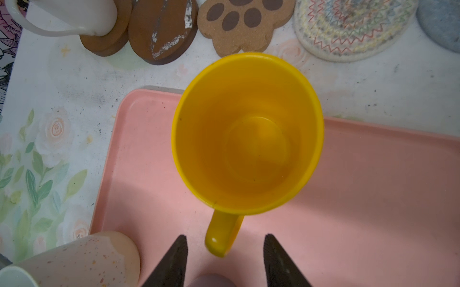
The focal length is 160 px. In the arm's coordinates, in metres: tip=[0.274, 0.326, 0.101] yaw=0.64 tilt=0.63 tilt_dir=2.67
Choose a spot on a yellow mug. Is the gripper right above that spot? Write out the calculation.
Yellow mug: at (246, 134)
Going straight down, the gripper lands at: (224, 242)
Error right in the picture ≈ 0.001 m
Error up in the picture ≈ 0.074 m
Picture right, in the arm's axes = (cos(yaw), sin(yaw)) = (cos(0.64), sin(0.64)) = (0.802, 0.597)
Picture up, in the arm's axes = (-sin(yaw), cos(yaw)) = (-0.597, 0.802)
Move = error right · picture right + error up · picture up = 0.001 · (0.802, 0.597) + 0.074 · (-0.597, 0.802) = (-0.043, 0.060) m
Target = tip + move = (0.274, 0.326) + (-0.043, 0.060) = (0.231, 0.386) m
Distance to move = √((-0.043)² + 0.060²) = 0.074 m
Lined up (within 0.02 m)? 0.074 ≥ 0.02, so no
